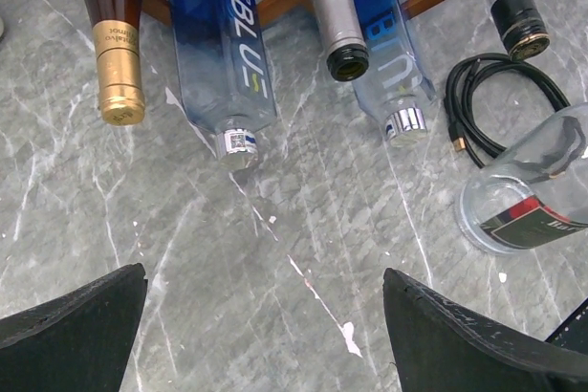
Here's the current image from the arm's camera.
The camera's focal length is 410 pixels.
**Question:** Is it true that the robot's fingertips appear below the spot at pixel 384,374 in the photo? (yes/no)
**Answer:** no

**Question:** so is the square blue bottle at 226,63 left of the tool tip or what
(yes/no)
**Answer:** yes

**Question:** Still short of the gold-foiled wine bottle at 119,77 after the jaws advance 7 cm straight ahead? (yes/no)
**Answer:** yes

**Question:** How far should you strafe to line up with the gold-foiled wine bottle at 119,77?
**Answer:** 9.9 cm left

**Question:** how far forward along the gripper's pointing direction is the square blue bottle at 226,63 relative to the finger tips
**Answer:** 22.5 cm

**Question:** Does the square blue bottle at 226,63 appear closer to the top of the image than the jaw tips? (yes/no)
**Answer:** yes

